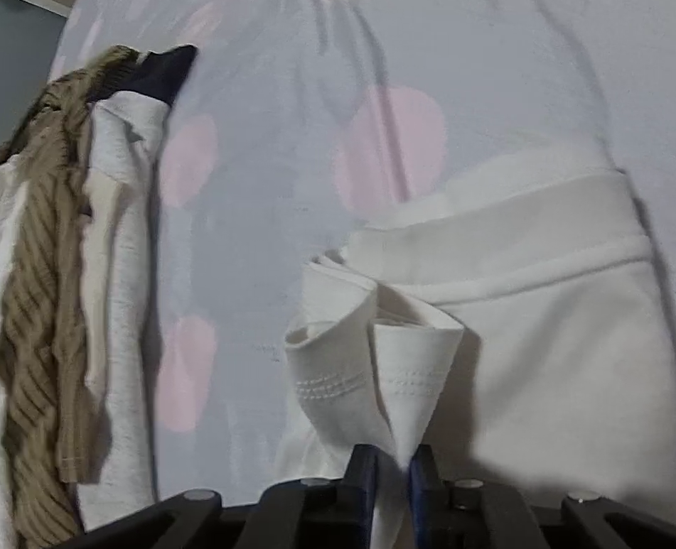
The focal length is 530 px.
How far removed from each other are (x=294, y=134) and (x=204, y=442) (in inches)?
7.06

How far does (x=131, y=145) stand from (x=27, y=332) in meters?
0.162

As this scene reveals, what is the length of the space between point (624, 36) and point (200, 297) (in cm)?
26.4

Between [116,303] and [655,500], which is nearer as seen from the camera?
[655,500]

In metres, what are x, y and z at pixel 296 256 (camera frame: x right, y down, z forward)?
(-0.021, -0.009, 0.265)

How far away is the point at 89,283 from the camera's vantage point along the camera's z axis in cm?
34.2

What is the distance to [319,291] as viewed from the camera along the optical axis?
0.175 metres

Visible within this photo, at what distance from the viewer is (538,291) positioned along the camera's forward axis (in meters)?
0.148

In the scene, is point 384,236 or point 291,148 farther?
point 291,148

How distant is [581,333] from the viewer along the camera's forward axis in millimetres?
141

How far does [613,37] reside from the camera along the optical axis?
178mm

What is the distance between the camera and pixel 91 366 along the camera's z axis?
12.52 inches

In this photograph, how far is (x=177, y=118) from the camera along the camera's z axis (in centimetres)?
39.9

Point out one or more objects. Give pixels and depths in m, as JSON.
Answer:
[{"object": "white garment", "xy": [559, 342], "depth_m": 0.145}]

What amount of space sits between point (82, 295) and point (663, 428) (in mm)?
348

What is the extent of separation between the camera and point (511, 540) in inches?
2.88

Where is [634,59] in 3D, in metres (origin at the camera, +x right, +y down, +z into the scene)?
(0.110, -0.087, 0.171)

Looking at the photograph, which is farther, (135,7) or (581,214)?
(135,7)
